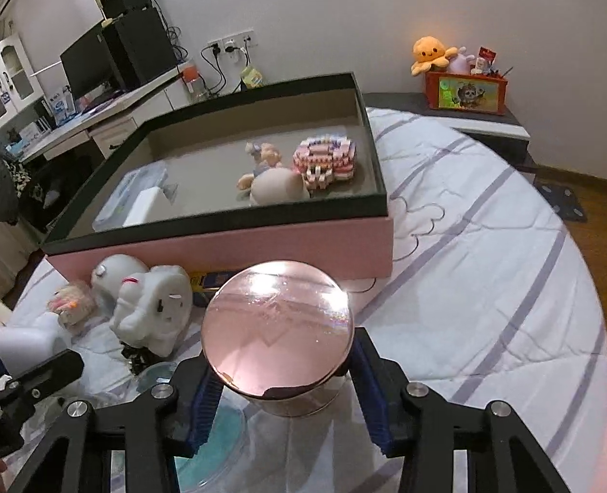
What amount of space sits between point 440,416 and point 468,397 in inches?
2.63

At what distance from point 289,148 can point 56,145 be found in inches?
60.96

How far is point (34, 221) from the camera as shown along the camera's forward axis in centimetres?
131.5

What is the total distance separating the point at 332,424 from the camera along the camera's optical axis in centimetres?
11.6

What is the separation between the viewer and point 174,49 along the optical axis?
115.6 cm

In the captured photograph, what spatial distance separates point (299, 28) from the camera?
3.399 ft

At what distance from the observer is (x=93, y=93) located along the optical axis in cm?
134.3

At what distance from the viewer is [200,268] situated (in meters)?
0.175

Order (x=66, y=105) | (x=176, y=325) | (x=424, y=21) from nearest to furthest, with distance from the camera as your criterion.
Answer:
(x=176, y=325)
(x=424, y=21)
(x=66, y=105)

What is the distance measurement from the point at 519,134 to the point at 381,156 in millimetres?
944

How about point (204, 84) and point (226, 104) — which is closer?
point (226, 104)

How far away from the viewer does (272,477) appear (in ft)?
0.336

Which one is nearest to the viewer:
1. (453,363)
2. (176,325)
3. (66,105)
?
(453,363)

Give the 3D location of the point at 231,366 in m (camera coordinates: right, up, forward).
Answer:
(-0.021, -0.034, 0.079)

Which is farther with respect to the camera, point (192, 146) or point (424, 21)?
point (424, 21)

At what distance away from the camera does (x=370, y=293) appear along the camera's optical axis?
0.162 metres

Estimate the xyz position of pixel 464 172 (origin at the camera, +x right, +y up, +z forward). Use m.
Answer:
(0.133, 0.062, 0.215)

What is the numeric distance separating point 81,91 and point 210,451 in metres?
1.965

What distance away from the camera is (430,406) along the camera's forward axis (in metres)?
0.066

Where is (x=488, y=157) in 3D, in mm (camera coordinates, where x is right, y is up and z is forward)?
(169, 82, 226)

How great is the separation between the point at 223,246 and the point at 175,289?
36 mm

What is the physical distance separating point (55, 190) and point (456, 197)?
1.972 metres

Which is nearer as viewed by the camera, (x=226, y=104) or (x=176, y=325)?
(x=176, y=325)
